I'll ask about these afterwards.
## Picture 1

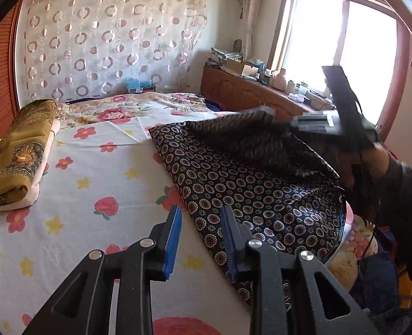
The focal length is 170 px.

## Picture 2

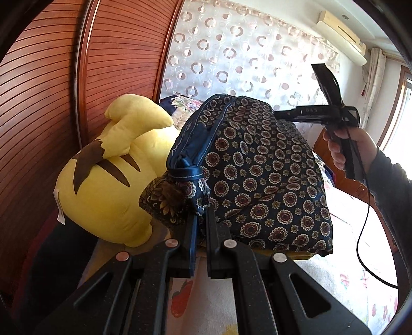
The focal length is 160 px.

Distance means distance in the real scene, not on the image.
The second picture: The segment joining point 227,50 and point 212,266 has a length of 6.5ft.
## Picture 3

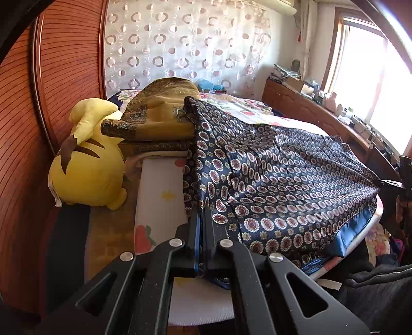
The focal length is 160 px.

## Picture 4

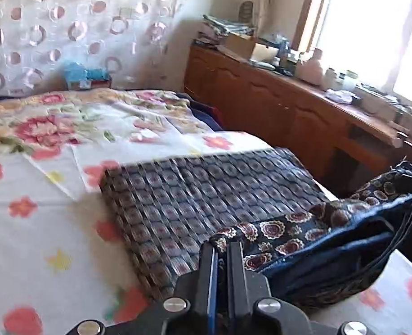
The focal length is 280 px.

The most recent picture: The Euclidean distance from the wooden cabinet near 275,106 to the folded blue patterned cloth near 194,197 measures 4.7ft.
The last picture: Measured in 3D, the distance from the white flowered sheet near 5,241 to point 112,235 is 0.4ft.
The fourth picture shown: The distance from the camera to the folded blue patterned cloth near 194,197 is 1.0ft.
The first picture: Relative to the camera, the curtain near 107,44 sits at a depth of 4.2ft.
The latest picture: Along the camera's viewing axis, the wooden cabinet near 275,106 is 5.2ft out.
